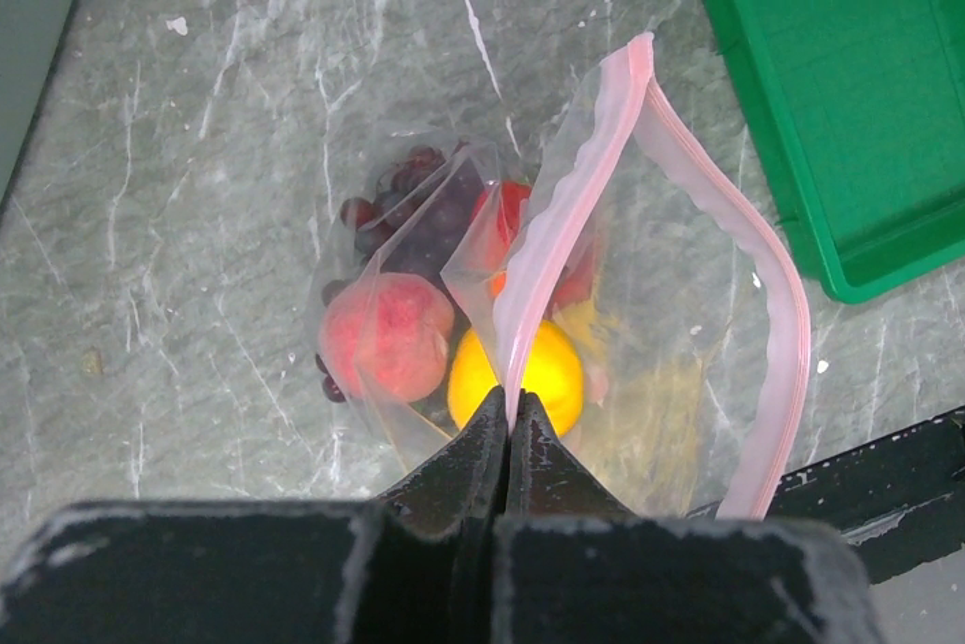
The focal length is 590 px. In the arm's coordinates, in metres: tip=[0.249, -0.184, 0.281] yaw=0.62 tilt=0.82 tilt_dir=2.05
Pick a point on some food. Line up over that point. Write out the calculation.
Food: at (552, 379)
Where the gripper would land: (475, 326)
Offset right in the picture: about 0.036 m
Offset up in the picture: about -0.020 m
Picture right, in the arm's axes = (cos(yaw), sin(yaw)) = (cos(0.62), sin(0.62)) = (0.814, 0.581)
Picture up, in the arm's axes = (-sin(yaw), cos(yaw)) = (-0.581, 0.814)
Move = offset right * picture right + offset up * picture up = 0.036 * (0.814, 0.581) + (-0.020) * (-0.581, 0.814) = (0.041, 0.005) m
Goal = tip + move = (0.249, -0.184) + (0.041, 0.005) = (0.290, -0.179) m
Length of the move = sqrt(0.041^2 + 0.005^2) = 0.041 m
Lined up already (within 0.02 m)? 0.041 >= 0.02, so no
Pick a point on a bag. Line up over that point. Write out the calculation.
Bag: at (645, 198)
Where the gripper would land: (475, 326)
Offset right in the picture: about 0.119 m
Offset up in the picture: about 0.092 m
Picture right, in the arm's axes = (cos(yaw), sin(yaw)) = (cos(0.62), sin(0.62)) = (0.814, 0.581)
Picture up, in the arm's axes = (-sin(yaw), cos(yaw)) = (-0.581, 0.814)
Move = offset right * picture right + offset up * picture up = 0.119 * (0.814, 0.581) + 0.092 * (-0.581, 0.814) = (0.043, 0.144) m
Goal = tip + move = (0.249, -0.184) + (0.043, 0.144) = (0.292, -0.040) m
Length of the move = sqrt(0.043^2 + 0.144^2) = 0.150 m
Lined up already (within 0.02 m)? 0.150 >= 0.02, so no
